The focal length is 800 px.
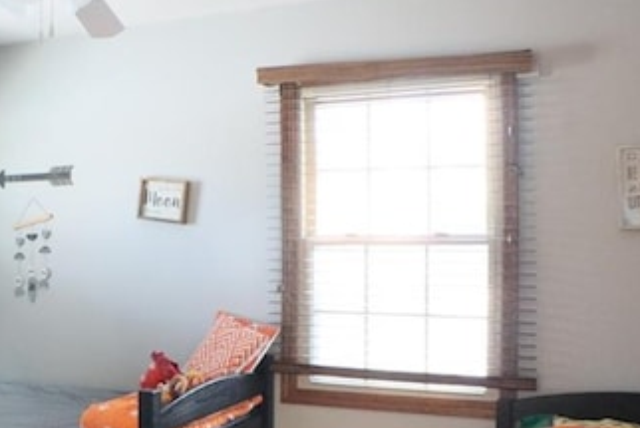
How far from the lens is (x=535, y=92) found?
3.35 metres

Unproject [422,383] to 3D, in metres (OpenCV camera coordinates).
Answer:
(0.41, 0.70, 3.36)

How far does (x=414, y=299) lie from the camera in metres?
3.42

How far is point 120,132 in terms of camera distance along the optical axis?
395cm

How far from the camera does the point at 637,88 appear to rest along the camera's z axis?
10.6 ft

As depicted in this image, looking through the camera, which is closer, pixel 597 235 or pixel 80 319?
pixel 597 235

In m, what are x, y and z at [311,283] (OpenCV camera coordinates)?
(-0.05, 0.31, 3.56)

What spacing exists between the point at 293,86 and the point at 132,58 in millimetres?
912

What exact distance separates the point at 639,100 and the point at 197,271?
197 cm

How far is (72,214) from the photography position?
404cm

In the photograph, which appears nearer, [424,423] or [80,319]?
[424,423]

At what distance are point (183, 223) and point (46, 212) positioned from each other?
2.81 ft

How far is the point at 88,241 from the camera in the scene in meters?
4.00

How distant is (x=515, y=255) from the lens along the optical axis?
10.8ft

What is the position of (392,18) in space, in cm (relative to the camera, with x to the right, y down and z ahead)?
(30, -83, 352)

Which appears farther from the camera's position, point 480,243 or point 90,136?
point 90,136

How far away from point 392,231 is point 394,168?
10.6 inches

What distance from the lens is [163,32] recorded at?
3.88 m

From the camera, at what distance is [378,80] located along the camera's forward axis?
3483 mm

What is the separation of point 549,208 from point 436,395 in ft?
2.87

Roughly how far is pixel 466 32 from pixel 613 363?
142cm
